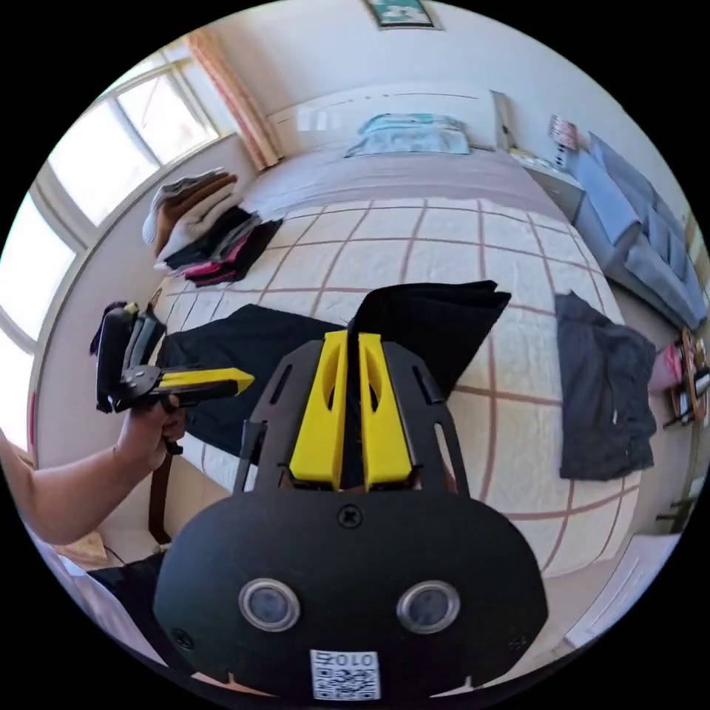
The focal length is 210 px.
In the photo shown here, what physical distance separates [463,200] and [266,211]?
0.94 meters

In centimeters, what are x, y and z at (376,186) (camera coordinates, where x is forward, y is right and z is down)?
(71.3, 8.9, -78.0)

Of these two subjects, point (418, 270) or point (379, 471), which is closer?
point (379, 471)

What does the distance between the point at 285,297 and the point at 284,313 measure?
7.0 cm

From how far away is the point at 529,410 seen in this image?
290 mm

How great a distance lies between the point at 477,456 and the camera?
0.943ft

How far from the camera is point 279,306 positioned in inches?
20.64

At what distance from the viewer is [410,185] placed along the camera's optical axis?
668 mm

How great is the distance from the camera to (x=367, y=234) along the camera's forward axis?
1.860 ft

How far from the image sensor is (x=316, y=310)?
487 mm

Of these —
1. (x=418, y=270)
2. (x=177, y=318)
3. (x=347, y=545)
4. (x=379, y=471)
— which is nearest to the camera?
(x=347, y=545)

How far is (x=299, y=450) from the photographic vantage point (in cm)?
6.4

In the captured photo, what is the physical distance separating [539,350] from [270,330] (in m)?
0.61

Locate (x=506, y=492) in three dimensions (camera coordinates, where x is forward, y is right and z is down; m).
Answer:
(0.250, 0.250, 0.214)

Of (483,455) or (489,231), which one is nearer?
(483,455)

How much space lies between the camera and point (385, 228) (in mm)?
561

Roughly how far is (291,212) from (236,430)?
2.959 feet

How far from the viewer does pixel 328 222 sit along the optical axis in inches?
25.40

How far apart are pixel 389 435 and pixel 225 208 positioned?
829 mm

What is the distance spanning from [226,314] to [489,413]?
0.74 meters

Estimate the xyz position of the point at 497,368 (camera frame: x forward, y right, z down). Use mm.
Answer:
(334, 262, 10)

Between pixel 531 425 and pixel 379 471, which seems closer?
pixel 379 471

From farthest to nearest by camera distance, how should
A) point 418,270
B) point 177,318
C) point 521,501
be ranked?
point 177,318 → point 418,270 → point 521,501
